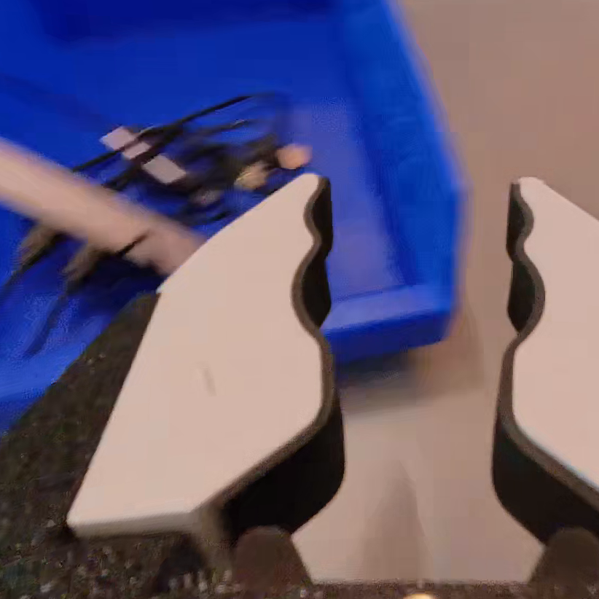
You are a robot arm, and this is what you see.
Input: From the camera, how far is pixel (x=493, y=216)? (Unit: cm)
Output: The camera is 29.2 centimetres from pixel (x=493, y=216).
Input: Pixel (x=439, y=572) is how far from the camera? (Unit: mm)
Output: 218 millimetres or so.
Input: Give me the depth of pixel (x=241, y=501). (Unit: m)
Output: The camera is 0.070 metres from pixel (x=241, y=501).
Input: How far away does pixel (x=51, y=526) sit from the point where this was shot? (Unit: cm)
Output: Its depth is about 7.1 centimetres.
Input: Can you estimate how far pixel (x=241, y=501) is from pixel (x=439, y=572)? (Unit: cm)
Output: Approximately 17.7 centimetres.
